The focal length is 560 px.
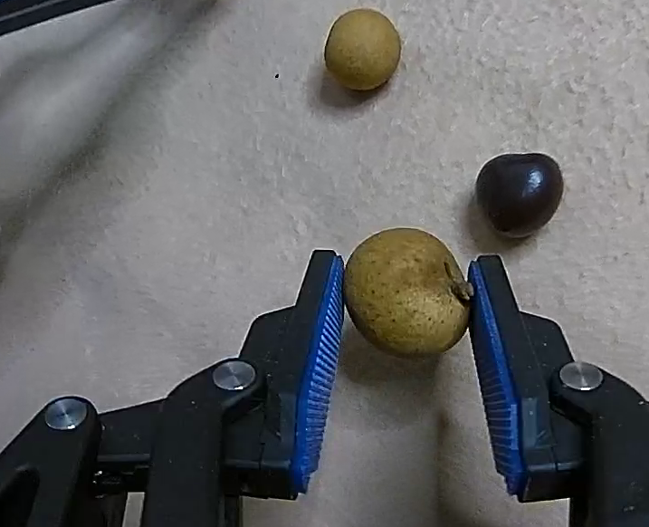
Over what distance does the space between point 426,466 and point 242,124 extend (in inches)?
5.06

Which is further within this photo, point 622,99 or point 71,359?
point 71,359

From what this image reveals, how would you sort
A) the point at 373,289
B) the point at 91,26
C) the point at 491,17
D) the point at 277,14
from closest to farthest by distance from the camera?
1. the point at 373,289
2. the point at 491,17
3. the point at 277,14
4. the point at 91,26

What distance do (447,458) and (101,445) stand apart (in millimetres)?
97

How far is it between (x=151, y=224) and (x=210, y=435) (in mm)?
137

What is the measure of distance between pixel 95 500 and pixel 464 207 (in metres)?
0.12

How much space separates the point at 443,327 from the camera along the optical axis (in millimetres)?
114

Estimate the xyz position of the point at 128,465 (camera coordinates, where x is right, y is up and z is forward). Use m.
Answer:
(-0.030, -0.032, 0.078)

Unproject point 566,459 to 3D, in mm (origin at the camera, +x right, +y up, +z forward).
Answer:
(32, -30, 71)

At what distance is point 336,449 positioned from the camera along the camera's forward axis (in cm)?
15.8

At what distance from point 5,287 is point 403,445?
0.608ft

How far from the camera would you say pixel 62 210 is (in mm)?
220

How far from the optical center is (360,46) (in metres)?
0.16

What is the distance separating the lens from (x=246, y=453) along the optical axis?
0.08 m

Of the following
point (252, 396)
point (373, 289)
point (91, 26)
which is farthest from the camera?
point (91, 26)

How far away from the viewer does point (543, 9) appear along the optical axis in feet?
0.51

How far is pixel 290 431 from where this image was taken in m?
0.08

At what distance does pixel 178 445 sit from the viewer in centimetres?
7.5

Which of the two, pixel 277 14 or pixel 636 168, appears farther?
pixel 277 14

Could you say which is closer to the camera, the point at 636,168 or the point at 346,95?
the point at 636,168

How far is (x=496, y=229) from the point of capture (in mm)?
142

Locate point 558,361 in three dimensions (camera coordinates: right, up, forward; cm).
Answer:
(3.8, -1.8, 8.7)
